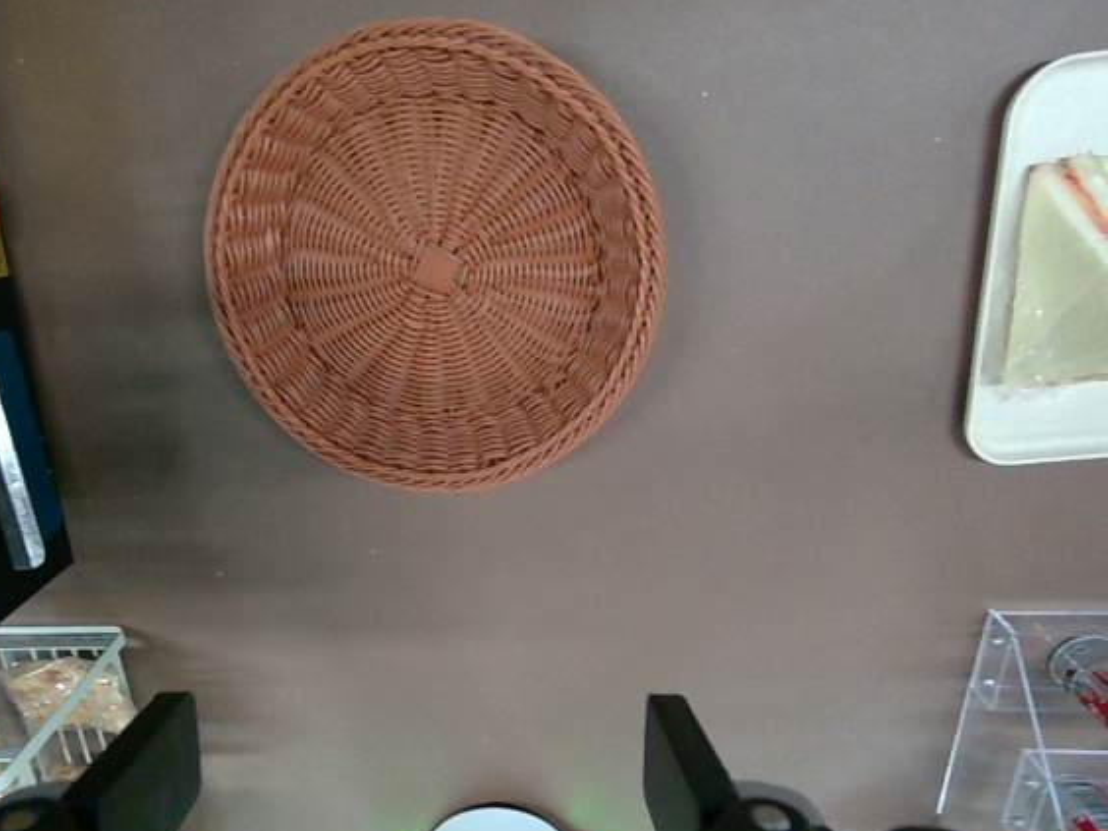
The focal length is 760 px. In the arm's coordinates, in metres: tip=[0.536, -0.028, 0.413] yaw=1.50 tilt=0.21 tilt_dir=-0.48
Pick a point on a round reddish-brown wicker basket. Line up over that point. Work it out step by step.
Round reddish-brown wicker basket: at (435, 252)
Spot straight below the gripper: (511, 335)
Gap right in the picture ≈ -0.051 m
Gap up in the picture ≈ 0.058 m
Picture right, in the arm's axes = (cos(yaw), sin(yaw)) = (cos(1.50), sin(1.50)) = (0.071, 0.997)
Picture up, in the arm's axes = (-sin(yaw), cos(yaw)) = (-0.997, 0.071)
Move = gap right · picture right + gap up · picture up = -0.051 · (0.071, 0.997) + 0.058 · (-0.997, 0.071) = (-0.061, -0.047) m
Goal = tip + move = (0.536, -0.028) + (-0.061, -0.047) = (0.475, -0.075) m
Distance to move = √((-0.061)² + (-0.047)²) = 0.077 m
Lined up before the move (within 0.02 m)? 0.077 ≥ 0.02, so no
